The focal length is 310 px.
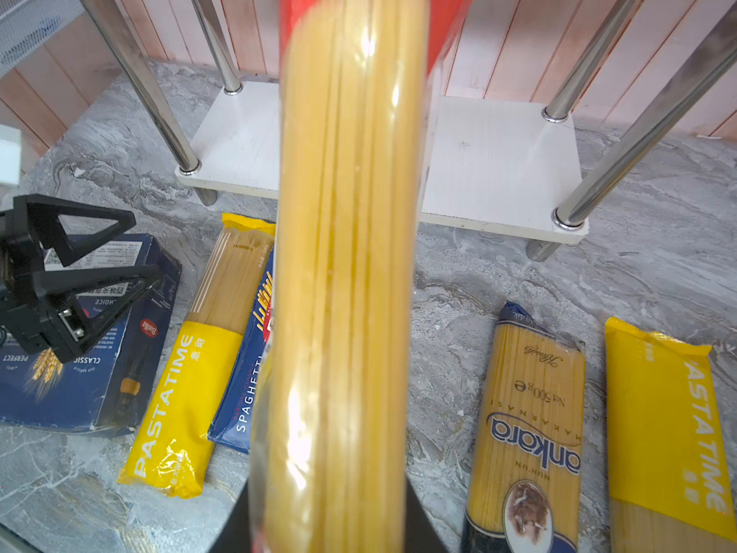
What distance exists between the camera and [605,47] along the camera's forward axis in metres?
0.367

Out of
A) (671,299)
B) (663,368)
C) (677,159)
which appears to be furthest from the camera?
(677,159)

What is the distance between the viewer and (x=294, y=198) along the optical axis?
0.061 meters

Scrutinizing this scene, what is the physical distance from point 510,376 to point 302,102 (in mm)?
338

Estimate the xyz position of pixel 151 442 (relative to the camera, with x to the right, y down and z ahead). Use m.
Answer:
(-0.213, 0.153, 0.274)

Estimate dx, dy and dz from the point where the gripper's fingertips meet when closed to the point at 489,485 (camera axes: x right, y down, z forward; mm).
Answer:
(120, 122, 201)

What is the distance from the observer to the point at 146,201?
434 millimetres

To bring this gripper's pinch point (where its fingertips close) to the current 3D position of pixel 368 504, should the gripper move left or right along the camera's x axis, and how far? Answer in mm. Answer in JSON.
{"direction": "right", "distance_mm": 17}

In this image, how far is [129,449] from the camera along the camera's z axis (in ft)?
0.967

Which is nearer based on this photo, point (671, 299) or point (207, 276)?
point (207, 276)

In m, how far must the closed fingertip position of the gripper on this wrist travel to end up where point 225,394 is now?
0.248

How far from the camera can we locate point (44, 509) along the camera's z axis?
10.41 inches

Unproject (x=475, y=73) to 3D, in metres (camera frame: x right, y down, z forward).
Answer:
(0.171, -0.318, 0.545)

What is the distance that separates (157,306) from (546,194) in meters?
0.464

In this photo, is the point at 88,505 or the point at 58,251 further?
the point at 88,505

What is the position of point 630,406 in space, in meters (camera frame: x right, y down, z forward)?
(0.237, 0.112, 0.333)

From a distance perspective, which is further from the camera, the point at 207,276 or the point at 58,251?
the point at 207,276

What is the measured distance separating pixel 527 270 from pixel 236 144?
0.409 metres

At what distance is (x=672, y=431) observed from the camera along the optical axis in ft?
1.052

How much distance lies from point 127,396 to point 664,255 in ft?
2.074

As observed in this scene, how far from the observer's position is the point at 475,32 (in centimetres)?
49.9

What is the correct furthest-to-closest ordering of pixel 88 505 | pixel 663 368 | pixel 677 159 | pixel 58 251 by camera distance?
pixel 677 159
pixel 663 368
pixel 88 505
pixel 58 251

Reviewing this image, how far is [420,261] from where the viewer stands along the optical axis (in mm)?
414

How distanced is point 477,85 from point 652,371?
454mm

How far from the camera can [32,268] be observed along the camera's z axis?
0.641ft

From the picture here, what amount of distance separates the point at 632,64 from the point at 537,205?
303 millimetres

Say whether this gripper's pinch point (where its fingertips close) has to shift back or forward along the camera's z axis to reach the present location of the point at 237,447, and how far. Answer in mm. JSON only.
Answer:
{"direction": "forward", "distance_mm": 184}
